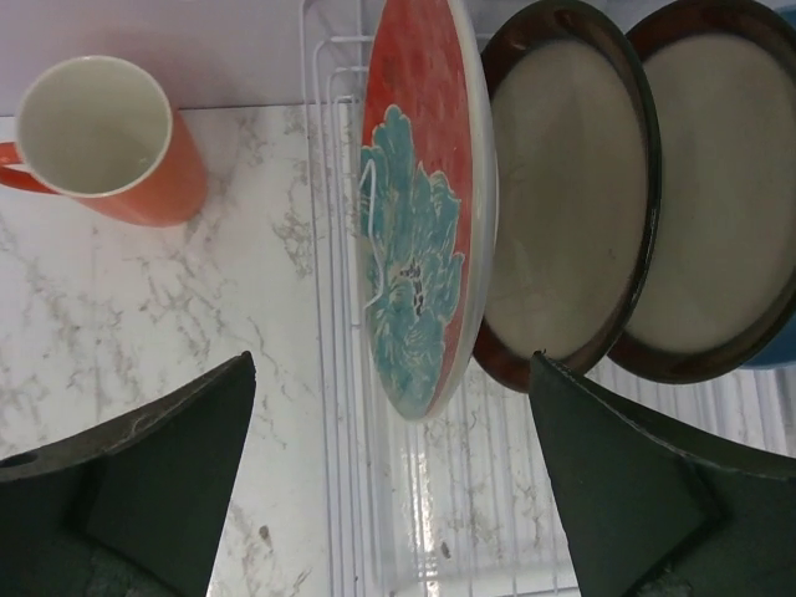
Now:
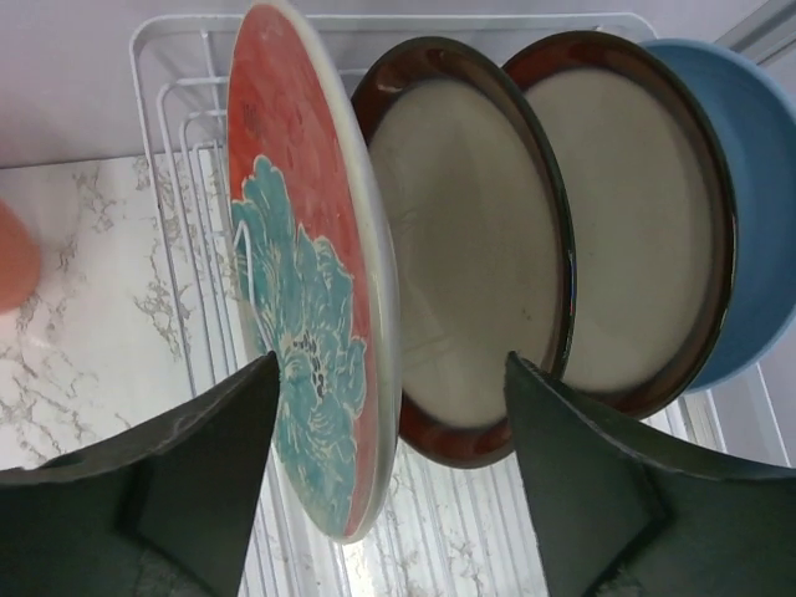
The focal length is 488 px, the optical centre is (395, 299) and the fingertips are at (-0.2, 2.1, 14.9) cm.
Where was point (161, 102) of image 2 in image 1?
[316, 57]
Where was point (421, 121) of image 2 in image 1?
[541, 77]
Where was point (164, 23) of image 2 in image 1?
out of view
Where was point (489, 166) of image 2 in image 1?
[597, 119]
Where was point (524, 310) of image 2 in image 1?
[610, 250]
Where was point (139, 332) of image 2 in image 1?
[273, 253]
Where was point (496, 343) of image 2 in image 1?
[580, 282]
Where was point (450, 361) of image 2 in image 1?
[536, 301]
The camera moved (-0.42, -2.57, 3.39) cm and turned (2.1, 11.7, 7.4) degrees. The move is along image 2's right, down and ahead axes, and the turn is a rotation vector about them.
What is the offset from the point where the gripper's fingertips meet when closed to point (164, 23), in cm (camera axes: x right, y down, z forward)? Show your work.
In image 1: out of view, so can't triangulate
Depth by eye ≈ 22.1 cm
Right of the camera ≈ -10.6 cm
Down from the camera ≈ -12.7 cm
From the fingertips = (right, down, depth) − fingertips = (-10.6, -12.7, 22.1) − (-0.2, 2.1, 14.9) = (-10.4, -14.8, 7.2) cm
Is that point where the fingertips would close? no
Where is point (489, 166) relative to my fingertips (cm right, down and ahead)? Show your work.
In image 1: (597, 119)
Lens distortion: small
With the camera's turn undone = (597, 119) rotated by (-2.1, -11.7, -7.4) degrees = (465, 132)
Shift in y = 132 − 166 = -34 px
Pixels from centre = 132 − 299 = -167 px
Depth = (focal length × move down − pixels from centre × move ahead) / shift = (488 × (-2.57) − (-167) × 3.39) / (-34) = (-1254.16 − (-566.13)) / (-34) = -688.03 / (-34) = 20.2 cm
Right of the camera = (x − centre x) × depth / focal length = (489 − 395) × 20.2 / 488 = 3.9 cm
Down from the camera = (y − centre y) × depth / focal length = (166 − 299) × 20.2 / 488 = -5.5 cm
From the fingertips = (right, down, depth) − fingertips = (3.9, -5.5, 20.2) − (-0.2, 2.1, 14.9) = (4.1, -7.6, 5.3) cm
Is that point where the fingertips would close? no
